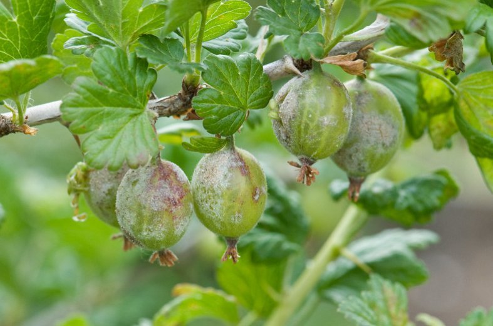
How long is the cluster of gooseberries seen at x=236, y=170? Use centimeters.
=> 7.2cm
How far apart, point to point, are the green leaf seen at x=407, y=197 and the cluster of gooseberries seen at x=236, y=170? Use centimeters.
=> 9.1cm
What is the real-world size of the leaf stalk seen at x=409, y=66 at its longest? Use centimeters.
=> 2.1cm
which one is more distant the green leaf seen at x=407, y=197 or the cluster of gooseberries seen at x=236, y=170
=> the green leaf
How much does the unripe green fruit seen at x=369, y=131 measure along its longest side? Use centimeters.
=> 2.7cm
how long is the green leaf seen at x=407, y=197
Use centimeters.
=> 3.6cm
